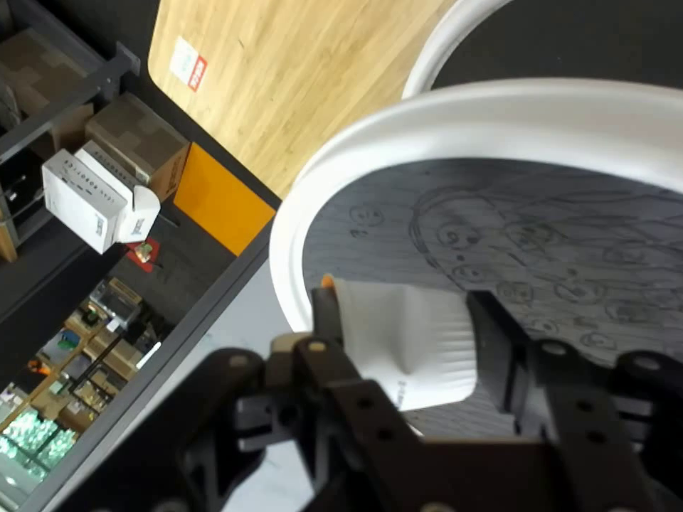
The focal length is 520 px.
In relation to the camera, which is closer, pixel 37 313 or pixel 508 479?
pixel 508 479

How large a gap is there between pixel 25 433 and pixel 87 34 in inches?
142.49

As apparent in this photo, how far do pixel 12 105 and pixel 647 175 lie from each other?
2.290m

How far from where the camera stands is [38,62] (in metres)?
1.887

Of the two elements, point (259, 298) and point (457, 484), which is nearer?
point (457, 484)

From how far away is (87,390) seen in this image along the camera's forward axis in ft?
13.809

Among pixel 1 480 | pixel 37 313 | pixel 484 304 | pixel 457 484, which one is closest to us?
pixel 457 484

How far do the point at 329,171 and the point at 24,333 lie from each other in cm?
269.8

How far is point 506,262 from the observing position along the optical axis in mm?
203

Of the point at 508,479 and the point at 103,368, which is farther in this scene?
the point at 103,368

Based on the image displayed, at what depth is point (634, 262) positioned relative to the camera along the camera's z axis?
0.171m

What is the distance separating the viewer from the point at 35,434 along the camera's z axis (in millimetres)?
4219

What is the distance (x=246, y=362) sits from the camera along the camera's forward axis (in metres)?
0.116

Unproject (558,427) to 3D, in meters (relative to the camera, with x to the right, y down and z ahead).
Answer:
(0.038, 0.030, 0.093)

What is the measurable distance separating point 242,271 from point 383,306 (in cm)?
91.9

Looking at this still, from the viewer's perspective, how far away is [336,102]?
43.7 cm

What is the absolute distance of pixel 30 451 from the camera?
418.6 centimetres

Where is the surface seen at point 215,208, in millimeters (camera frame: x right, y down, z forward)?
(-598, -225, 2452)

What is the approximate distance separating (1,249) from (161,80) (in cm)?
194.4

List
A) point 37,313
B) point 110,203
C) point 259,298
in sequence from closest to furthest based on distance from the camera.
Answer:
1. point 259,298
2. point 110,203
3. point 37,313

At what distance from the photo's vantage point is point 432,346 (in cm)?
16.0

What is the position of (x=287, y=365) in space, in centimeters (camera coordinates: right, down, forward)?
(-1.3, 2.7, 12.6)

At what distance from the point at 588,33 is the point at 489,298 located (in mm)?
197
